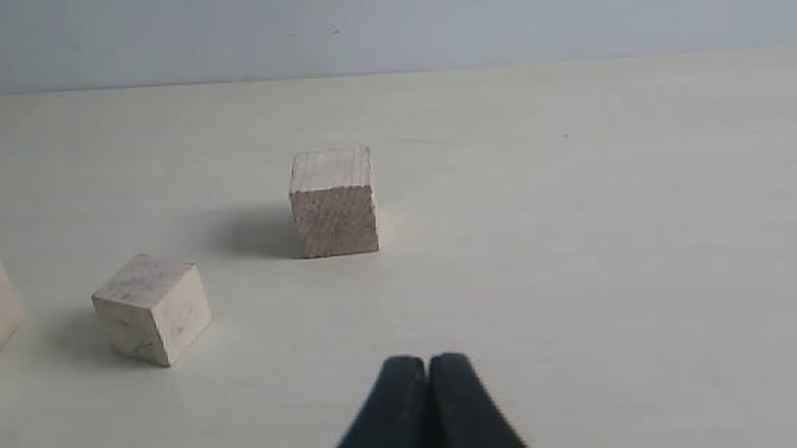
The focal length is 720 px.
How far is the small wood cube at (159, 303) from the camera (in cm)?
38.2
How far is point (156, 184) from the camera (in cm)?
55.0
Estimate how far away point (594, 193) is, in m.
0.490
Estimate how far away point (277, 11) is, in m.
0.672
